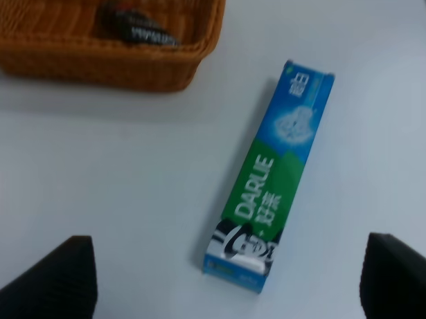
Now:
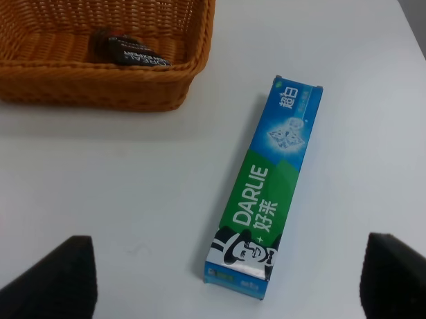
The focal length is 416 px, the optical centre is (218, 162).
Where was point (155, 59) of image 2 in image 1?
[163, 37]
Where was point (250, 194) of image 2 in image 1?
[254, 186]
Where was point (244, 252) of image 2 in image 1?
[245, 246]
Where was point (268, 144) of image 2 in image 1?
[275, 134]
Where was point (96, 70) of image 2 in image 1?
[102, 48]
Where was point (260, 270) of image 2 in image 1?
[259, 265]
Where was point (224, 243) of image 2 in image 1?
[224, 235]
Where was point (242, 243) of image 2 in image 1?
[243, 236]
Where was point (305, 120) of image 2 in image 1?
[315, 109]
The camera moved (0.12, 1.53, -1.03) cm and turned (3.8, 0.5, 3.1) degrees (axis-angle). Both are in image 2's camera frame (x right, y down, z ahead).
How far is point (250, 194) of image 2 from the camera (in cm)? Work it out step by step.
Same point in image 1: (254, 186)
Lens distortion: small
Corrected for the turn = (254, 186) rotated by (-3.8, -0.5, -3.1) degrees = (253, 212)
Shift in y = 212 − 194 = 18 px
Pixels from centre = 212 − 162 = 50 px
Depth = (focal length × move down − pixels from centre × move ahead) / shift = (416 × 1.53 − 50 × (-1.03)) / 18 = (636.48 − (-51.5)) / 18 = 687.98 / 18 = 38.2 cm
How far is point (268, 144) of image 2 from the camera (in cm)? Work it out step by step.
Same point in image 1: (275, 134)
Lens distortion: small
Corrected for the turn = (275, 134) rotated by (-3.8, -0.5, -3.1) degrees = (270, 159)
Shift in y = 159 − 144 = 15 px
Pixels from centre = 159 − 162 = -3 px
Depth = (focal length × move down − pixels from centre × move ahead) / shift = (416 × 1.53 − (-3) × (-1.03)) / 15 = (636.48 − 3.09) / 15 = 633.39 / 15 = 42.2 cm
